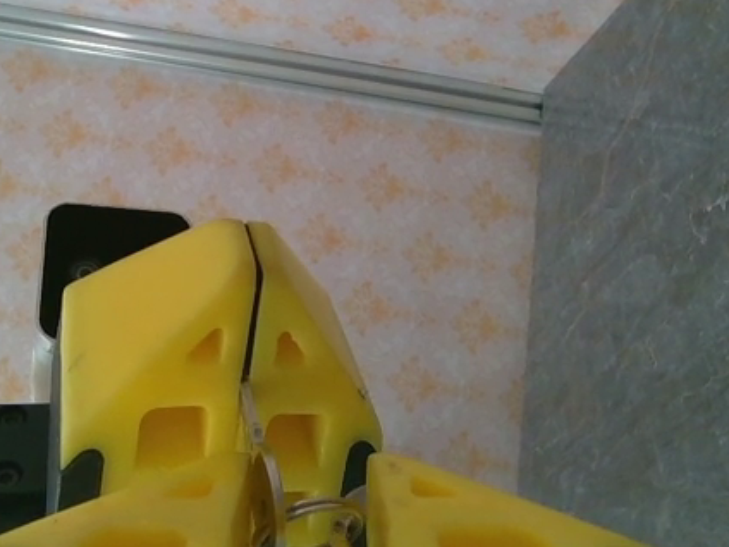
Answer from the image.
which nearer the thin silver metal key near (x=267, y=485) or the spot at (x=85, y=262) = The thin silver metal key near (x=267, y=485)
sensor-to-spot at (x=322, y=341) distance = 9.9 cm
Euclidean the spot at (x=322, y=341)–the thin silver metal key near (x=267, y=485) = 2.1 cm
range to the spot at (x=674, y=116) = 46.9 cm
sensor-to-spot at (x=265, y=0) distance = 65.9 cm
